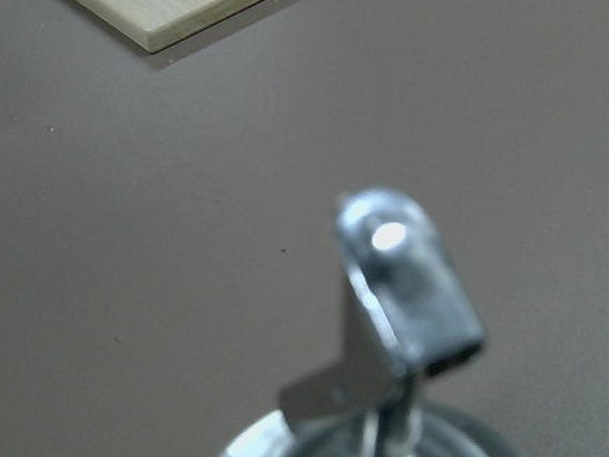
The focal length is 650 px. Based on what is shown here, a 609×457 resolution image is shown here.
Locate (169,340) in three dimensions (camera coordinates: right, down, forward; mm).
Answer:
(-64, 53, 306)

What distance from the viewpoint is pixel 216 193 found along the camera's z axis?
373 mm

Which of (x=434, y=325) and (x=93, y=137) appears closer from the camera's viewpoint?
(x=434, y=325)

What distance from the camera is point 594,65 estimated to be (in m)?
0.444

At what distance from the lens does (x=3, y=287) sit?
331mm

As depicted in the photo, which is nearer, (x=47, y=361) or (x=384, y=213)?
(x=384, y=213)

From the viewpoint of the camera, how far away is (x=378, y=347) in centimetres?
13.7

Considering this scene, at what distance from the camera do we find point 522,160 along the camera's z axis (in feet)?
1.261

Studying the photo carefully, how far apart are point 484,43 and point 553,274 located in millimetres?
207

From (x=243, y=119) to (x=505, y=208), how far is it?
0.170m

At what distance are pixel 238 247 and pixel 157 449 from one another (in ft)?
0.380

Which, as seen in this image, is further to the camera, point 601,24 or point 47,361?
point 601,24

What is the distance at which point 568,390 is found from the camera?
0.929ft

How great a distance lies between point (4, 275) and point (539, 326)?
0.882ft

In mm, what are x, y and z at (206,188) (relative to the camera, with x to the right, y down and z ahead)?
(-56, -23, 376)

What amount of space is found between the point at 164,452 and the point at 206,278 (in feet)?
0.306

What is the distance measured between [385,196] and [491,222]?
0.058 m

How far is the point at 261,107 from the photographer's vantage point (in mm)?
426

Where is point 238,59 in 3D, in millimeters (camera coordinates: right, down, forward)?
(-46, -117, 462)

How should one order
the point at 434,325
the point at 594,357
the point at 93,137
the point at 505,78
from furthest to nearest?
the point at 505,78 → the point at 93,137 → the point at 594,357 → the point at 434,325

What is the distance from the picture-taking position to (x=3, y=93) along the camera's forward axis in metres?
0.446

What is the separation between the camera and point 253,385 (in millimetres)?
288

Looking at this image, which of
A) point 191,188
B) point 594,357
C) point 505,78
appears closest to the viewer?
point 594,357
